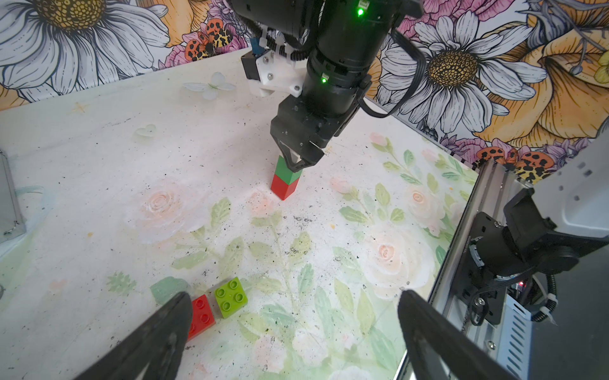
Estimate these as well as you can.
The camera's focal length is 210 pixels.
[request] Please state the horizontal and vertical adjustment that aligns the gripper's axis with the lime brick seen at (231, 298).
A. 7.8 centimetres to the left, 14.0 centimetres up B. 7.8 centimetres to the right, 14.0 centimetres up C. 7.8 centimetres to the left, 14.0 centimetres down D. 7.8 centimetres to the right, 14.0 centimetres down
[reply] C
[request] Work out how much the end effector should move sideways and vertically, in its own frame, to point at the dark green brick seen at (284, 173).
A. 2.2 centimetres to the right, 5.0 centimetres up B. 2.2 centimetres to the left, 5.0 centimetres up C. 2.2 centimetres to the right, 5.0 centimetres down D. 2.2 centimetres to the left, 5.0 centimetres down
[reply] D
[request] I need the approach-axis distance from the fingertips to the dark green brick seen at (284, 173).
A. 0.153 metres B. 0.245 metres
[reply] B
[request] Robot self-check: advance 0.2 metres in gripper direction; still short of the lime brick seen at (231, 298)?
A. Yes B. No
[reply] B
